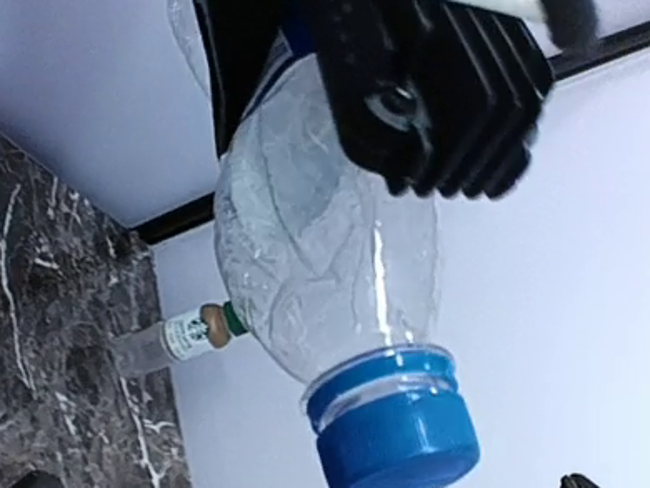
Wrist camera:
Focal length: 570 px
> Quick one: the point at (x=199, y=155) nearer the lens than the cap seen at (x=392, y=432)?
no
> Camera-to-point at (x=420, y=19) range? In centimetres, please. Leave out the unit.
7.7
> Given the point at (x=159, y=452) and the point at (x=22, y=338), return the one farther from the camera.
point at (x=159, y=452)
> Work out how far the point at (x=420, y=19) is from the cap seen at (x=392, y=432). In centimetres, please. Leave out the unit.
6.6
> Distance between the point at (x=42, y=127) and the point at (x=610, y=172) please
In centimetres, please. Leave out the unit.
75.0
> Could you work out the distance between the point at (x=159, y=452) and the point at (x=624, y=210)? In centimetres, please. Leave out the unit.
67.4
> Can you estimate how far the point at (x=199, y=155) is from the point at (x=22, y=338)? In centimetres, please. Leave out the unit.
37.6
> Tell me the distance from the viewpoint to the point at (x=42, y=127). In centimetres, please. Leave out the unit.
62.9
